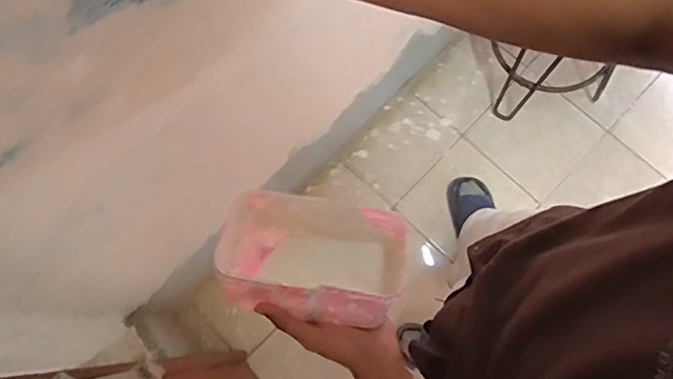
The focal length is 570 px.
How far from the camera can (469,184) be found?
1.599 m

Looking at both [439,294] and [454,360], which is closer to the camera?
[454,360]

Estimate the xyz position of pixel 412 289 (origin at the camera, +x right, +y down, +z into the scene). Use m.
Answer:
(0.204, 0.268, 1.536)

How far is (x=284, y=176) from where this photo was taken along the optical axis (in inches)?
62.83

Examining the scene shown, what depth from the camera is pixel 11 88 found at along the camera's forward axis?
1.905ft

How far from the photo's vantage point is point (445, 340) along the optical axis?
23.04 inches

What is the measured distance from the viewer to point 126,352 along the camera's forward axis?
3.512 feet

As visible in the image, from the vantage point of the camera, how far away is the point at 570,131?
65.09 inches

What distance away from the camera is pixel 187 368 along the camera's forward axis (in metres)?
1.095

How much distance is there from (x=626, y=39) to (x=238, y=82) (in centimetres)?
93.6

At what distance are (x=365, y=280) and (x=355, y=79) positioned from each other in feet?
2.973

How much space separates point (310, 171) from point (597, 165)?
32.55 inches

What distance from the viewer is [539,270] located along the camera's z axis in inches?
18.41

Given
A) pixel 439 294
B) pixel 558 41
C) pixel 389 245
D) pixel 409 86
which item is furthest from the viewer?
pixel 409 86

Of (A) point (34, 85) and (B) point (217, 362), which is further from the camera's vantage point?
(B) point (217, 362)

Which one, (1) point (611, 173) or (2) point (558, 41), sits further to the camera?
(1) point (611, 173)

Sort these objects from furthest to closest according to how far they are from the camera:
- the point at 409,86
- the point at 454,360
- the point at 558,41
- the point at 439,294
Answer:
the point at 409,86 → the point at 439,294 → the point at 454,360 → the point at 558,41

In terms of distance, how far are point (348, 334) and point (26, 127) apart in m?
0.423

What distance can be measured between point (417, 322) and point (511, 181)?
498 millimetres

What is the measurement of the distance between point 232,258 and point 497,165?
1.207 metres

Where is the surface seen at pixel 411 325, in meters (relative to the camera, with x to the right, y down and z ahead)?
(0.197, 0.355, 1.499)

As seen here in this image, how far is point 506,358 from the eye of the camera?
1.495 feet

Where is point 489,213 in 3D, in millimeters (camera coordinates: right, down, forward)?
(274, 42, 1028)
